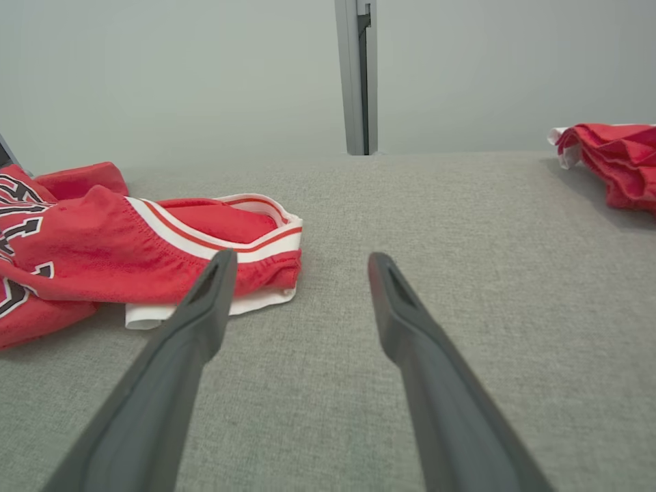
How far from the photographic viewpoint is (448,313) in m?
0.191

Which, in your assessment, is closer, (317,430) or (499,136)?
(317,430)

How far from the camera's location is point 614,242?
227 mm

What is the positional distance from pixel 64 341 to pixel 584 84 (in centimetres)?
75.2

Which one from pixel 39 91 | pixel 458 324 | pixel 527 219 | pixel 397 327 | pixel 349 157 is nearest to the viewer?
pixel 397 327

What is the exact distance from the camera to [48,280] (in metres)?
0.177

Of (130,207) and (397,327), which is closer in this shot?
(397,327)

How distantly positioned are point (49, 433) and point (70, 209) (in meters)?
0.128

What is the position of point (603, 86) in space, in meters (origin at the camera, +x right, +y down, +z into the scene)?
(0.442, -0.257, 0.542)

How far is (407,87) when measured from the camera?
596mm

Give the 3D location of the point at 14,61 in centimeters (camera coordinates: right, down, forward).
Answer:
(-73.3, -43.1, 69.2)

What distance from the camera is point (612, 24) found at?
1.606ft

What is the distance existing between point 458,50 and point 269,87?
33.8cm

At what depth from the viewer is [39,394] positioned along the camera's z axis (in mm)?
176

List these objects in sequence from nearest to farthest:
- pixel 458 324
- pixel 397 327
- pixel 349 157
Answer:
pixel 397 327 < pixel 458 324 < pixel 349 157

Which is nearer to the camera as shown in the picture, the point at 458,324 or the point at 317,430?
the point at 317,430

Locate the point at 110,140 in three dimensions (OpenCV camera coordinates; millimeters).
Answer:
(-542, -264, 781)

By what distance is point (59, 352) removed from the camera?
19.6 centimetres

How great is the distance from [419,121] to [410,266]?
492mm

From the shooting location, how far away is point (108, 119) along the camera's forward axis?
745mm

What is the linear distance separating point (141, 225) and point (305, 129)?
0.538 metres

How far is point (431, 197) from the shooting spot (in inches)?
11.50

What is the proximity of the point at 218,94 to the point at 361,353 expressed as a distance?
655mm
